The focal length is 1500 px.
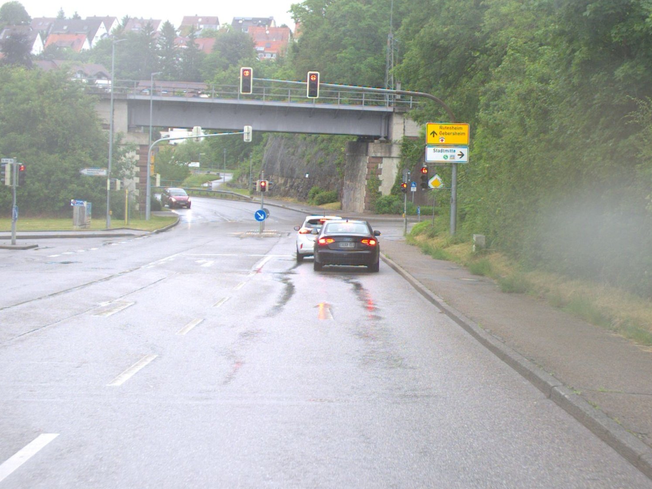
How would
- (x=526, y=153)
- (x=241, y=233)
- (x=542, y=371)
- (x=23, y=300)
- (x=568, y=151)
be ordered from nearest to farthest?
(x=542, y=371) → (x=23, y=300) → (x=568, y=151) → (x=526, y=153) → (x=241, y=233)

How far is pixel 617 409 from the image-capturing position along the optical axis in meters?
11.4

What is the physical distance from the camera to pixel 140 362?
51.2 ft

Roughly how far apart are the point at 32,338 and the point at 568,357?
646cm

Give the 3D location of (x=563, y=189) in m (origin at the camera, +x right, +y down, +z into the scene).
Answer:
(5.57, -1.27, 35.07)

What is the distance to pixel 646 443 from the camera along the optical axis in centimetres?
982

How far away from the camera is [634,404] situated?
12.1m

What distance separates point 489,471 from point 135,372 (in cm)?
602

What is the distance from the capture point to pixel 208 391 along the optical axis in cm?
1302

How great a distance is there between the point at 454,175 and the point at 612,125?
36116 mm

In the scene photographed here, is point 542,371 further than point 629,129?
No

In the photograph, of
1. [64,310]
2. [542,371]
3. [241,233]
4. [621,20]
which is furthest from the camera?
[241,233]

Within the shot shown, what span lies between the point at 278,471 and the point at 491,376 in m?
6.02

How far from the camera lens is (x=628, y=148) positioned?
88.9 feet

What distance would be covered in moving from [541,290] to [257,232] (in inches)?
1813

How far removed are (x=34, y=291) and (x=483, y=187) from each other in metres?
28.3

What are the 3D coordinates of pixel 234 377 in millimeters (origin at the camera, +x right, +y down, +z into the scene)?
(-865, 1248, 14140)

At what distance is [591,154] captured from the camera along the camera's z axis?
30.5 meters

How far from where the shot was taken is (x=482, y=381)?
14.2m

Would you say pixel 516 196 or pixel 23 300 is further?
pixel 516 196

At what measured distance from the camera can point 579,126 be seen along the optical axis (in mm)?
32063

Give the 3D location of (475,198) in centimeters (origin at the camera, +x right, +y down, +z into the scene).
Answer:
(568, -175, 5693)

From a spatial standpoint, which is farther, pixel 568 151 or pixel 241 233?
pixel 241 233
